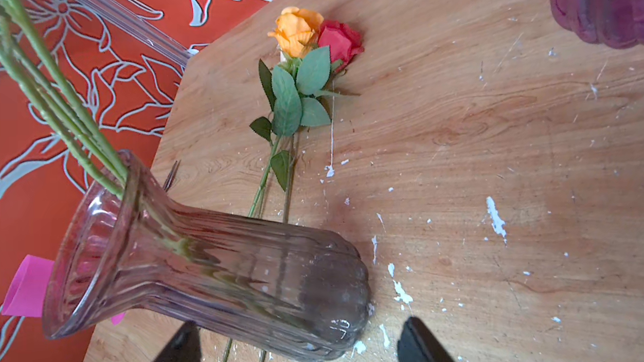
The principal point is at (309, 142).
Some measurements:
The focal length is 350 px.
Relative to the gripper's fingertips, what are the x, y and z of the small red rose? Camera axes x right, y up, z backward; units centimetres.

(4.4, 16.1, -30.9)

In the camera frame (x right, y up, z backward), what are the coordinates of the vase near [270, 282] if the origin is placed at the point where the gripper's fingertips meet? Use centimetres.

(-2.0, -4.1, -13.9)

